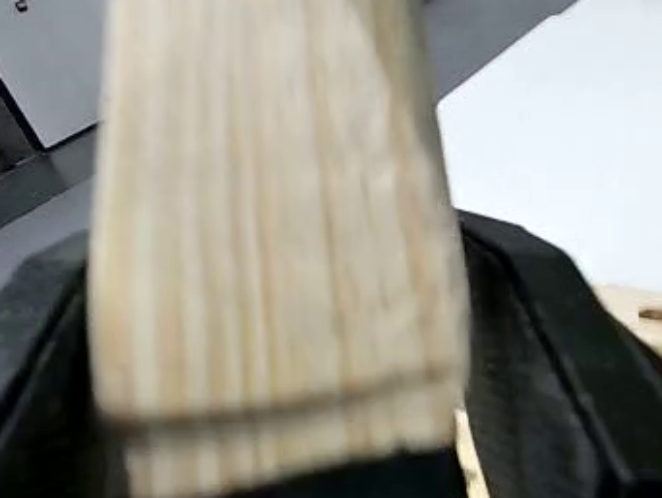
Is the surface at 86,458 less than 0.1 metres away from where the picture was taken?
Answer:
yes
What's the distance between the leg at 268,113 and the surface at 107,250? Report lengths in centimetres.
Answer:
2.3
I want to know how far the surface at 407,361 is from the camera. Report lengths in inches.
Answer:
2.5
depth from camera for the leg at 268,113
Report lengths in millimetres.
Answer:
66
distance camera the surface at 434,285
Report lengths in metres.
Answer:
0.064
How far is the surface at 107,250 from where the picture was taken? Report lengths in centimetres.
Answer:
6.5
